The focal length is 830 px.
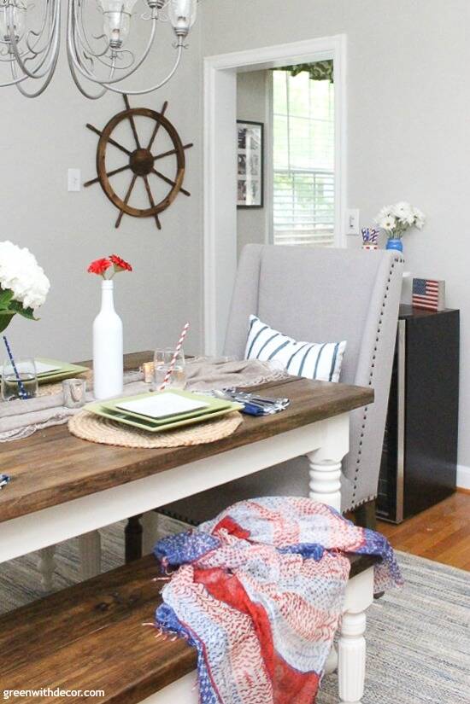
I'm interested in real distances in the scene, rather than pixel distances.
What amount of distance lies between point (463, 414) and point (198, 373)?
1874mm

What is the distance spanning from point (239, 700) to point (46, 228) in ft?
9.84

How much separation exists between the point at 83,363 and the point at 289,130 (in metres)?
3.43

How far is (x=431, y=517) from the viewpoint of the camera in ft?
11.2

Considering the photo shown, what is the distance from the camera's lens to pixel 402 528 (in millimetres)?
3289

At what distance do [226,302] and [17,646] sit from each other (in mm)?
3523

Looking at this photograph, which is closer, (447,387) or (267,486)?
(267,486)

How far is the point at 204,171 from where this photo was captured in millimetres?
4715

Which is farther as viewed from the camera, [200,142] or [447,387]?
[200,142]

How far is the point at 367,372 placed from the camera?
2.42m

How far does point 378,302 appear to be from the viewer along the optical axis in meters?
2.44

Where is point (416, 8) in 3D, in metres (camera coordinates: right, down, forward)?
(0.81, -1.53, 3.71)

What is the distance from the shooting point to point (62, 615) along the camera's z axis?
154 centimetres

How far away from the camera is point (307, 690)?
1585 mm

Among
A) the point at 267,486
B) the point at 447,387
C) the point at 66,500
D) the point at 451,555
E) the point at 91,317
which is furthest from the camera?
the point at 91,317

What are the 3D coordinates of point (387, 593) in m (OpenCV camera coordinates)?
(0.50, 0.79, 2.71)

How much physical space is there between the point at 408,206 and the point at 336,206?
0.44 m

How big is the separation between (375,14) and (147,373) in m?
2.49

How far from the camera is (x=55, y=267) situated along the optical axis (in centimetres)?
409

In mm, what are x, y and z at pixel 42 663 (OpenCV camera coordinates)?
(-315, 510, 1360)

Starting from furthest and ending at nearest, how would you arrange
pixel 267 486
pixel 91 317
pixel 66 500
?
pixel 91 317 > pixel 267 486 > pixel 66 500

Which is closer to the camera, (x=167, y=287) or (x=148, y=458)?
(x=148, y=458)

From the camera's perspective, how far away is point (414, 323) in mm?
3328
